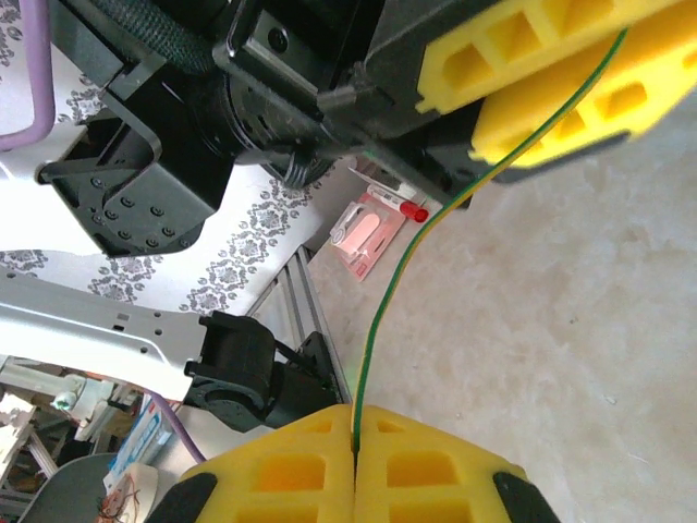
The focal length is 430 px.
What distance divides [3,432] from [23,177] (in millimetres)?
3805

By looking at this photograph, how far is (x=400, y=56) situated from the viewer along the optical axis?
0.284ft

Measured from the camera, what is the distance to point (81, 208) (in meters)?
0.208

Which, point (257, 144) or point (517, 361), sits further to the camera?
point (517, 361)

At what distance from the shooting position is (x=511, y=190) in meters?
0.389

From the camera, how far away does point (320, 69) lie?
0.374ft

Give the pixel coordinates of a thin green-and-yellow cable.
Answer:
(379,314)

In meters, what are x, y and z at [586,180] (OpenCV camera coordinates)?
(0.184, -0.066, 0.330)

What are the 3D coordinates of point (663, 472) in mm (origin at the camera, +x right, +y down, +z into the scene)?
(156, 102, 210)

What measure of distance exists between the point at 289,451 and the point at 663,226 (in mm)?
292

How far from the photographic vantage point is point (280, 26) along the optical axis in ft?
0.350

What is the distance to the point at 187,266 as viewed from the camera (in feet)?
2.232

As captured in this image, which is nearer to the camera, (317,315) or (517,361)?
(517,361)

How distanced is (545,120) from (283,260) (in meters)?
0.638

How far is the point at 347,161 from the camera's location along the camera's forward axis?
0.657 meters

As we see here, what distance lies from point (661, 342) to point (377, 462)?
0.241 meters

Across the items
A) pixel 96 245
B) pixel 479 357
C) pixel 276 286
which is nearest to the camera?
pixel 96 245

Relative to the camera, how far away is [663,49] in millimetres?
82
